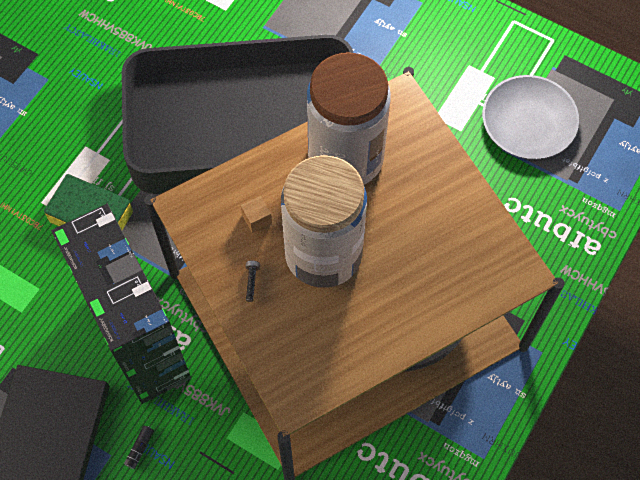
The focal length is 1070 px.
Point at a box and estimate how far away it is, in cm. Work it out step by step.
Pixel: (122, 302)
Edges: (95, 317), (152, 289)
Apparent size = sqrt((152 - 95)**2 + (317 - 289)**2) = 64 px
Physical size ~ 6.5 cm
Depth = focal length * physical size / apparent size = 1070 * 6.5 / 64 = 108.7 cm
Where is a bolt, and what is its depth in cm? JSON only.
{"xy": [251, 279], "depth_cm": 110.4}
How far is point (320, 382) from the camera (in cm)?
107.1
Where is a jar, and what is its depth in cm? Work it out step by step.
Pixel: (349, 112)
Edges: (307, 112), (387, 121)
Apparent size = sqrt((387 - 307)**2 + (121 - 112)**2) = 81 px
Physical size ~ 7.9 cm
Depth = focal length * physical size / apparent size = 1070 * 7.9 / 81 = 104.4 cm
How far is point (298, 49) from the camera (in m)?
1.441
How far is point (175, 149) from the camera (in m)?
1.419
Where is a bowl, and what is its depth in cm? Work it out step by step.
Pixel: (530, 116)
Edges: (483, 117), (578, 117)
Apparent size = 578 - 483 = 95 px
Physical size ~ 12.5 cm
Depth = focal length * physical size / apparent size = 1070 * 12.5 / 95 = 140.8 cm
